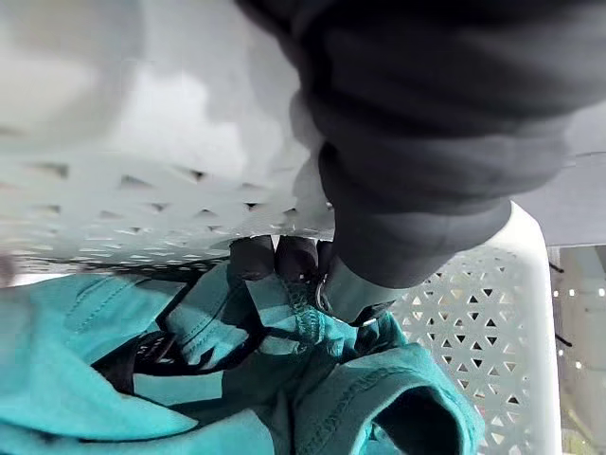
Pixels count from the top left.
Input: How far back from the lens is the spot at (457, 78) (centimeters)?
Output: 4.0
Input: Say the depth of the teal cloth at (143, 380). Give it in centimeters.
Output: 11.7
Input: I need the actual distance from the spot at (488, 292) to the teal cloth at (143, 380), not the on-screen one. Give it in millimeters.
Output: 203
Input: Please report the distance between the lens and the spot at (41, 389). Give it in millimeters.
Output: 78
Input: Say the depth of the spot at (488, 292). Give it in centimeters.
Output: 19.2
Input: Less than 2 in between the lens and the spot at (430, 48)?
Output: Yep.
